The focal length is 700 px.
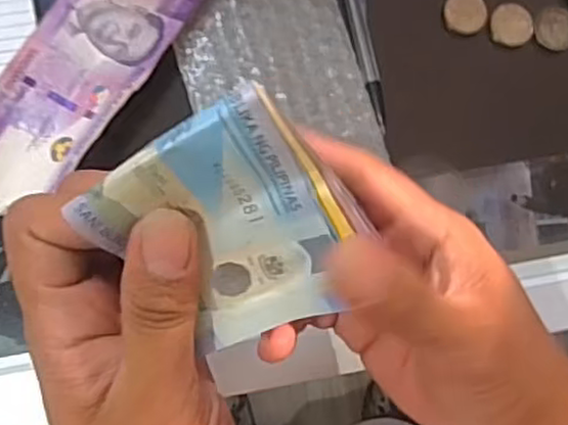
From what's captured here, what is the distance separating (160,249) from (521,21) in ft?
0.826

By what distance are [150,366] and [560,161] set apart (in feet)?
1.587

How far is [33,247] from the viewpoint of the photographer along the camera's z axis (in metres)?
0.226

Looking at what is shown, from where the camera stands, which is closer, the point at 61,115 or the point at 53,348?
the point at 53,348

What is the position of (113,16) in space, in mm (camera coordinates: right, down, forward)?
(-85, -98, 367)

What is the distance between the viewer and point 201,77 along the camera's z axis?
35.8 centimetres

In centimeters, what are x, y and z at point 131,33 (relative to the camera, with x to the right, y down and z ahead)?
(-7.5, -8.9, 36.4)

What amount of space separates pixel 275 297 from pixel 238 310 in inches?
0.53

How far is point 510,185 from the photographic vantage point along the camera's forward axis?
0.824 metres

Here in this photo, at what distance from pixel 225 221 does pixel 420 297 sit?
6.6 centimetres

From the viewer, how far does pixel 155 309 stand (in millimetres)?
224

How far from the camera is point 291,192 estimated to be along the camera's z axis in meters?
0.219

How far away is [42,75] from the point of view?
35.9 cm

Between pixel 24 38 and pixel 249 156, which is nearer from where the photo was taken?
pixel 249 156

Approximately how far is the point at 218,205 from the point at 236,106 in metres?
0.035

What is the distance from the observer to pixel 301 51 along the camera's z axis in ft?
1.195

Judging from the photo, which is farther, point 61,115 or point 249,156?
point 61,115

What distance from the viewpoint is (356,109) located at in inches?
14.16

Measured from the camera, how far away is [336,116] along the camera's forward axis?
35.9cm

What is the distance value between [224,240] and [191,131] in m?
0.042

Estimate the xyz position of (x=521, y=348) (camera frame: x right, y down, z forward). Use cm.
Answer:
(8.1, 4.7, 23.4)
